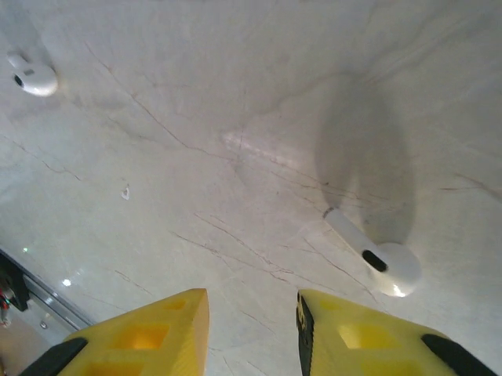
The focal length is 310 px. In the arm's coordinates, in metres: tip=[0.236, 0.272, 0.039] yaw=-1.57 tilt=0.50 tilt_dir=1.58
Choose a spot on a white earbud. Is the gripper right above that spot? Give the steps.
White earbud: at (384, 265)
Where the gripper would land: (291, 248)
Offset right in the image: about 0.033 m
Offset up in the image: about 0.012 m (measured parallel to the ground, though from here the point appears below the landing spot)
Image right, in the arm's axes = (cos(yaw), sin(yaw)) = (cos(-1.57), sin(-1.57)) = (0.001, -1.000)
Image up, in the arm's axes = (-sin(yaw), cos(yaw)) = (1.000, 0.001)
Move = offset right * image right + offset up * image up = 0.033 * (0.001, -1.000) + 0.012 * (1.000, 0.001) = (0.012, -0.033) m
New position = tip + move = (0.236, 0.272) + (0.012, -0.033) = (0.248, 0.239) m
Distance to move = sqrt(0.012^2 + (-0.033)^2) = 0.035 m
Lined up (within 0.02 m)? 0.035 >= 0.02, so no
